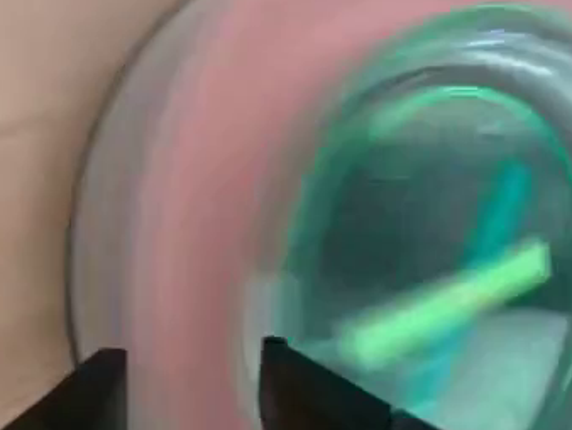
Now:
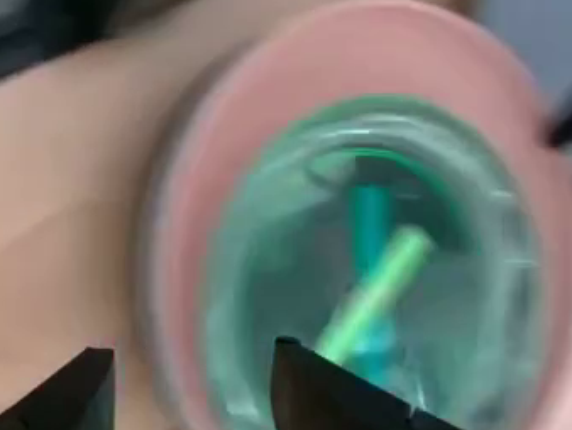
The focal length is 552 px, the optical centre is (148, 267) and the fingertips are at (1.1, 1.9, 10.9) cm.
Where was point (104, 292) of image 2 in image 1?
[51, 224]
